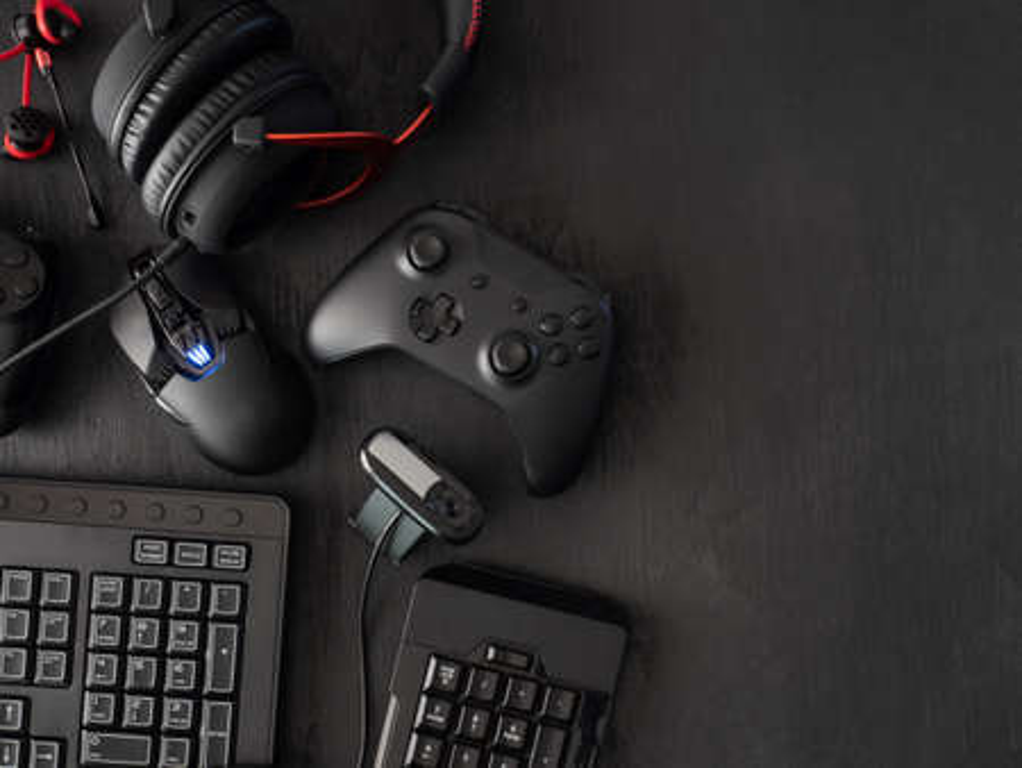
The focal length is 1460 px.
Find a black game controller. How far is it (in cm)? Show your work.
Location: (480, 328)
Opposite edges: (362, 255), (598, 401)
Span in the image = √((598 - 362)² + (401 - 255)²) = 278 px
Real span ≈ 13.9 cm
Depth = focal length × real span / span in the image = 1460 × 13.9 / 278 = 73.0 cm
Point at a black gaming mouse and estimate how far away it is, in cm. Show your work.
Location: (214, 366)
Opposite edges: (132, 262), (289, 462)
Span in the image = √((289 - 132)² + (462 - 262)²) = 254 px
Real span ≈ 12.6 cm
Depth = focal length × real span / span in the image = 1460 × 12.6 / 254 = 72.4 cm
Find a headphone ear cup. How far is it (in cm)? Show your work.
Location: (228, 171)
Opposite edges: (171, 235), (307, 69)
Span in the image = √((307 - 171)² + (235 - 69)²) = 215 px
Real span ≈ 9.9 cm
Depth = focal length × real span / span in the image = 1460 × 9.9 / 215 = 67.2 cm
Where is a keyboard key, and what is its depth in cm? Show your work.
Location: (221, 660)
Opposite edges: (219, 694), (225, 625)
Span in the image = √((225 - 219)² + (694 - 625)²) = 69 px
Real span ≈ 3.4 cm
Depth = focal length × real span / span in the image = 1460 × 3.4 / 69 = 71.9 cm
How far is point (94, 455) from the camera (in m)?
0.746
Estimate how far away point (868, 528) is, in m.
0.759
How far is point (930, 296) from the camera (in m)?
0.764
